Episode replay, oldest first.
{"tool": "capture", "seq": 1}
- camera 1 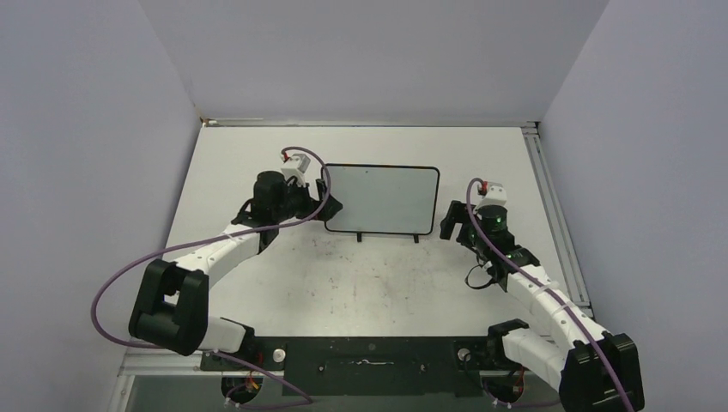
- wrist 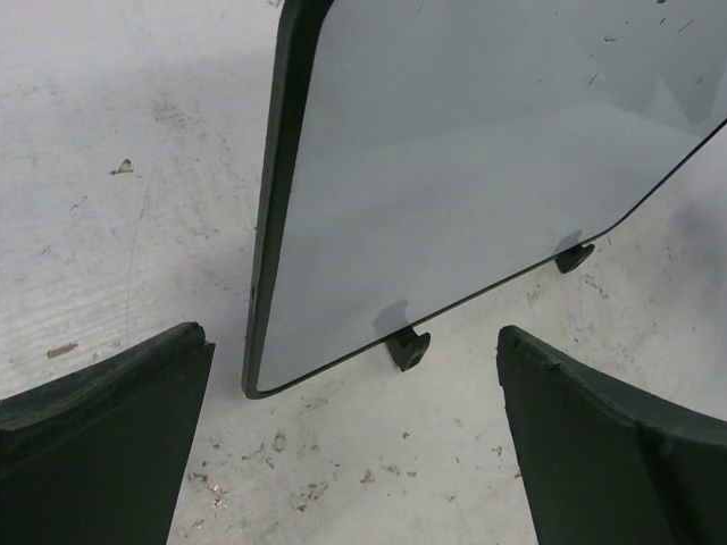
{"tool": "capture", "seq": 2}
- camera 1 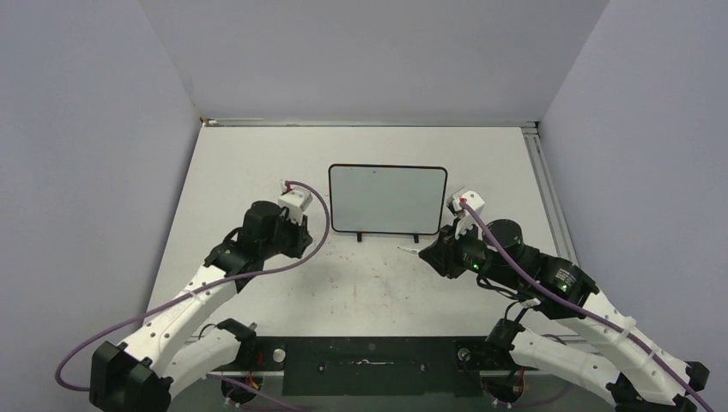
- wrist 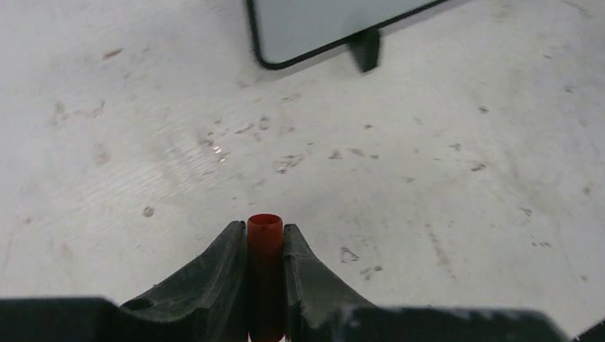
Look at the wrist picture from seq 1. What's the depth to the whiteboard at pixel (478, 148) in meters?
0.151 meters.
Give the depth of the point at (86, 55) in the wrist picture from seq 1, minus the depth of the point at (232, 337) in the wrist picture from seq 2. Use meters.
0.156 meters.
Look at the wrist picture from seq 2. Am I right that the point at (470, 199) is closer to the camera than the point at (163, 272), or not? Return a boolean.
False
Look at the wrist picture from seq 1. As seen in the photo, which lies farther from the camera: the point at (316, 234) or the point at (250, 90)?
The point at (250, 90).
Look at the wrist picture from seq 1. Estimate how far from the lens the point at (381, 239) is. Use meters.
0.165 meters.
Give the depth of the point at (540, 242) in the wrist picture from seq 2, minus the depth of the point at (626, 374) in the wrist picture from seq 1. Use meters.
-0.069 meters.
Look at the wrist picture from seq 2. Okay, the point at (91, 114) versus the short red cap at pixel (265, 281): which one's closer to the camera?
The short red cap at pixel (265, 281).
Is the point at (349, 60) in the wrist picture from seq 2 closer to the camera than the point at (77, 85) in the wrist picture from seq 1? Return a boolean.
False
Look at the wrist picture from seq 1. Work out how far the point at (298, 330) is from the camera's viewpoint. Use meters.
0.190 meters.
